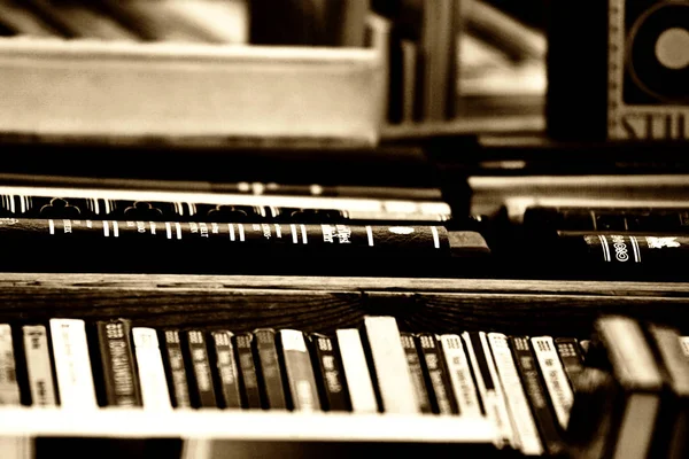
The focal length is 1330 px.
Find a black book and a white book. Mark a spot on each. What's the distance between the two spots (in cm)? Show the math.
Black book: at (269, 370), depth ~ 167.3 cm
White book: at (515, 395), depth ~ 171.3 cm
Offset in the image plane ~ 31.6 cm
Depth offset = 171.3 - 167.3 = 4.0 cm
Total distance = sqrt(offset in the image plane**2 + depth offset**2) = sqrt(31.6**2 + 4.0**2) = 31.9 cm
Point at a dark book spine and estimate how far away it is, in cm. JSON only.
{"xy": [118, 363], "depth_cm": 165.3}
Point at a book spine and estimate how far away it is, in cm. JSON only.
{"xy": [488, 387], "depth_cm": 171.4}
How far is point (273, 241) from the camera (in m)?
1.786
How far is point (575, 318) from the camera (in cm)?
179.6
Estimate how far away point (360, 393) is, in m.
1.673
